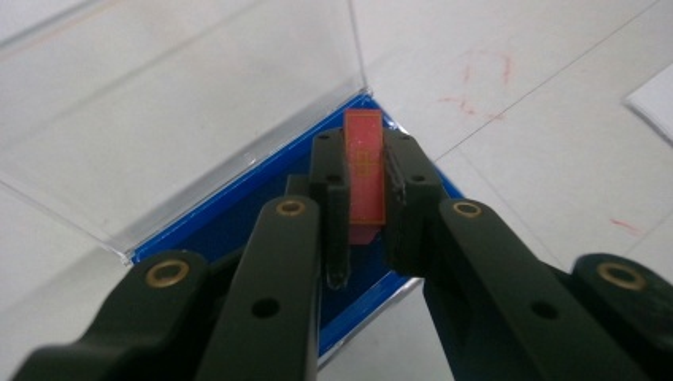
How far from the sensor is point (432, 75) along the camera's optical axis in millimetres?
196

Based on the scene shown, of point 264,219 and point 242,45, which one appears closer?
point 264,219

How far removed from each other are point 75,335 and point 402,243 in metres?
0.154

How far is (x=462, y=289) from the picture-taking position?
68 mm

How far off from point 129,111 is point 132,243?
0.072m

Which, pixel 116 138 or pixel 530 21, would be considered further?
pixel 530 21

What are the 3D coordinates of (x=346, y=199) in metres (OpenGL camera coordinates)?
(0.003, -0.002, -0.085)

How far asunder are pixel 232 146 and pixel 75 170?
3.13 inches

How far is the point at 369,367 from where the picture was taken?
0.489ft

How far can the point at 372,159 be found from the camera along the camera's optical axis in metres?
0.106

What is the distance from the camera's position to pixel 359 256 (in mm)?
149

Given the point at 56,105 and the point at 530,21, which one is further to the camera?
the point at 530,21

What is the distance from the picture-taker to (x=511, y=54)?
0.202 m

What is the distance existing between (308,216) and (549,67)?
0.196 metres

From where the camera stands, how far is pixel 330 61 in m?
0.198

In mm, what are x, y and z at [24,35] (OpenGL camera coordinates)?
(-180, 89, -197)

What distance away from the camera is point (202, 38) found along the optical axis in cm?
20.0
